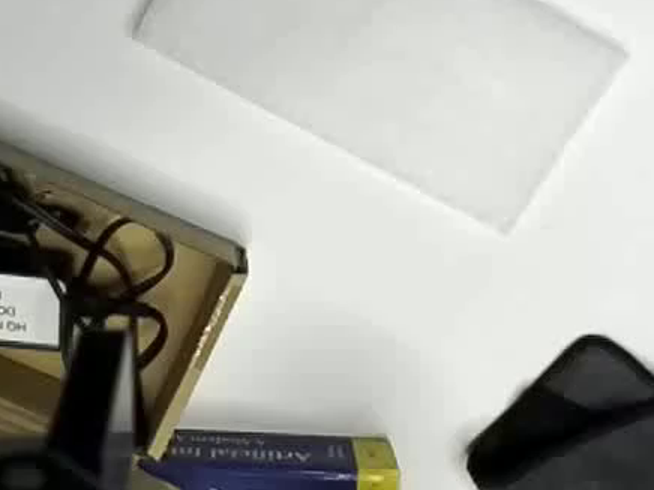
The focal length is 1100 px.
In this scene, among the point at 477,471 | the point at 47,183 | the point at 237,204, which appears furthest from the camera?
the point at 477,471

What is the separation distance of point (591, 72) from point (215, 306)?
0.774 ft

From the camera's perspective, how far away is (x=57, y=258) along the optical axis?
59.7 cm

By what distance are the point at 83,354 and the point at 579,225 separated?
516mm

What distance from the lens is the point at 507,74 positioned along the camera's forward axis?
0.600m

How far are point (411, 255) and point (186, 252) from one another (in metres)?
0.127

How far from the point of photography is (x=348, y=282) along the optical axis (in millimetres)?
631

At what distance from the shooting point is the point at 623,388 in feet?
2.158

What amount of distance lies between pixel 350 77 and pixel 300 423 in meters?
0.207

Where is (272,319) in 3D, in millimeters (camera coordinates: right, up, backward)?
(-32, -43, -633)

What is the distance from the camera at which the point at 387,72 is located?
594mm

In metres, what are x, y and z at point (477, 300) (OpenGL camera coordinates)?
(0.084, -0.032, -0.641)

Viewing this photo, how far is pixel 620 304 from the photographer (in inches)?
25.58

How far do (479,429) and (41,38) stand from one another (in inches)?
13.36

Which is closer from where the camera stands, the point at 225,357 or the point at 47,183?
the point at 47,183

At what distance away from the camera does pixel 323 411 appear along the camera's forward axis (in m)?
0.653

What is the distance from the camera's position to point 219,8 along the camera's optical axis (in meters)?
0.574

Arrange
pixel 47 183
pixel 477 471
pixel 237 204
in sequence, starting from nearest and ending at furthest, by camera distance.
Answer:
1. pixel 47 183
2. pixel 237 204
3. pixel 477 471

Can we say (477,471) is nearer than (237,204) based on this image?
No

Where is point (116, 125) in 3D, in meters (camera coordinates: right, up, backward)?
(-0.115, 0.065, -0.590)

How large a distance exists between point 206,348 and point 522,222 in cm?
19.0

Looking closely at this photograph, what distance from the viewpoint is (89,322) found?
0.596m

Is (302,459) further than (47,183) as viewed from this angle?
Yes
